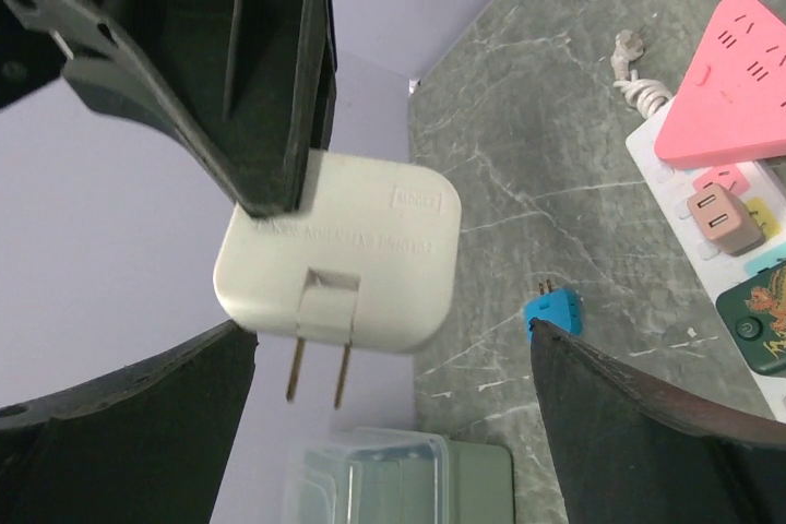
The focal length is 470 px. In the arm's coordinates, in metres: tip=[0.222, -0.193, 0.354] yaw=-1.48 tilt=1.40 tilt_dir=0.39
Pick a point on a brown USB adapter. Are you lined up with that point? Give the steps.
Brown USB adapter: pixel (730, 228)
Where the gripper would land, going straight down: (393, 320)
Gap right in the picture ≈ -0.011 m (measured parallel to the ground, though from here the point appears right of the landing spot)
Gap up in the picture ≈ 0.098 m
Picture right, in the arm's axes = (cos(yaw), sin(yaw)) = (cos(-1.48), sin(-1.48)) = (0.091, -0.996)
Picture up, in the arm's axes = (-sin(yaw), cos(yaw)) = (0.996, 0.091)
Move = gap right × picture right + gap up × picture up = -0.011 × (0.091, -0.996) + 0.098 × (0.996, 0.091) = (0.097, 0.020) m
Target = tip + move = (0.222, -0.193) + (0.097, 0.020) = (0.319, -0.173) m
Distance to move = √(0.097² + 0.020²) = 0.099 m
Lined up (within 0.02 m)? 0.099 ≥ 0.02, so no
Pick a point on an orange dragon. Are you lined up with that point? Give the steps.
Orange dragon: pixel (778, 299)
Where the gripper would land, going straight down: (393, 320)
Gap right in the picture ≈ 0.010 m
Gap up in the picture ≈ 0.041 m
Picture right, in the arm's axes = (cos(yaw), sin(yaw)) = (cos(-1.48), sin(-1.48)) = (0.091, -0.996)
Picture up, in the arm's axes = (-sin(yaw), cos(yaw)) = (0.996, 0.091)
Move = gap right × picture right + gap up × picture up = 0.010 × (0.091, -0.996) + 0.041 × (0.996, 0.091) = (0.042, -0.006) m
Target = tip + move = (0.222, -0.193) + (0.042, -0.006) = (0.264, -0.199) m
Distance to move = √(0.042² + (-0.006)²) = 0.042 m
Lined up (within 0.02 m)? 0.042 ≥ 0.02, so no
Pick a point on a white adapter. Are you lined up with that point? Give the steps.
White adapter: pixel (334, 273)
Where the gripper would land, going straight down: (393, 320)
Gap right in the picture ≈ 0.013 m (measured parallel to the ground, though from here the point appears left of the landing spot)
Gap up in the picture ≈ 0.007 m
Picture right, in the arm's axes = (cos(yaw), sin(yaw)) = (cos(-1.48), sin(-1.48)) = (0.091, -0.996)
Picture up, in the arm's axes = (-sin(yaw), cos(yaw)) = (0.996, 0.091)
Move = gap right × picture right + gap up × picture up = 0.013 × (0.091, -0.996) + 0.007 × (0.996, 0.091) = (0.008, -0.012) m
Target = tip + move = (0.222, -0.193) + (0.008, -0.012) = (0.230, -0.205) m
Distance to move = √(0.008² + (-0.012)²) = 0.014 m
Lined up (within 0.02 m)? 0.014 < 0.02, so yes
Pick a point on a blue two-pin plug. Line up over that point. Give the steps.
Blue two-pin plug: pixel (554, 306)
Where the gripper would land, going straight down: (393, 320)
Gap right in the picture ≈ -0.226 m (measured parallel to the ground, though from here the point appears right of the landing spot)
Gap up in the picture ≈ 0.099 m
Picture right, in the arm's axes = (cos(yaw), sin(yaw)) = (cos(-1.48), sin(-1.48)) = (0.091, -0.996)
Picture up, in the arm's axes = (-sin(yaw), cos(yaw)) = (0.996, 0.091)
Move = gap right × picture right + gap up × picture up = -0.226 × (0.091, -0.996) + 0.099 × (0.996, 0.091) = (0.078, 0.234) m
Target = tip + move = (0.222, -0.193) + (0.078, 0.234) = (0.300, 0.041) m
Distance to move = √(0.078² + 0.234²) = 0.247 m
Already lined up (within 0.02 m)? 0.247 ≥ 0.02, so no
